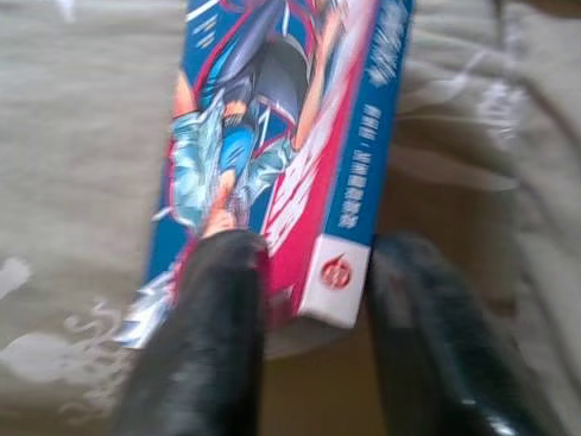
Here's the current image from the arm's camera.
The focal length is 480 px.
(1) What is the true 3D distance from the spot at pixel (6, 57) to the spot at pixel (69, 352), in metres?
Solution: 0.164 metres.
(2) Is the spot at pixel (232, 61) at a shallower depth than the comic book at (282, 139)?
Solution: Nope.
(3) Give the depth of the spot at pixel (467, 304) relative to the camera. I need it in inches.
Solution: 2.8 inches.
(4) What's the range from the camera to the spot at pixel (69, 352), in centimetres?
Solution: 21.3 centimetres.
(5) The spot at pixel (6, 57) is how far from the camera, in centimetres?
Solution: 25.7 centimetres.
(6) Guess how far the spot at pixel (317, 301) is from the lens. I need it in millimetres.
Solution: 90 millimetres.
